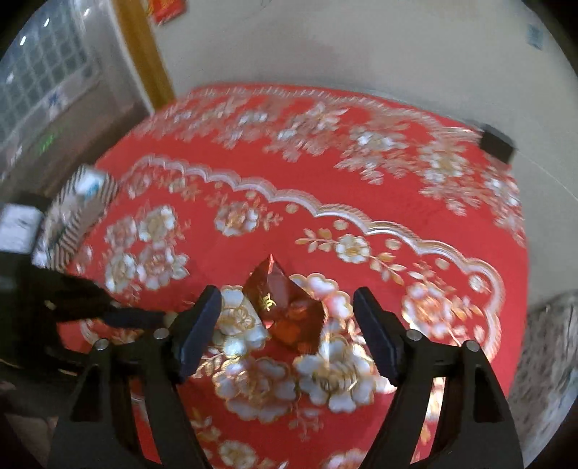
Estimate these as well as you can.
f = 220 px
What's the distance to the spot at pixel [249, 242] from the camera position?
roughly 8.2 inches

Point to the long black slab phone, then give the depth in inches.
no long black slab phone in view

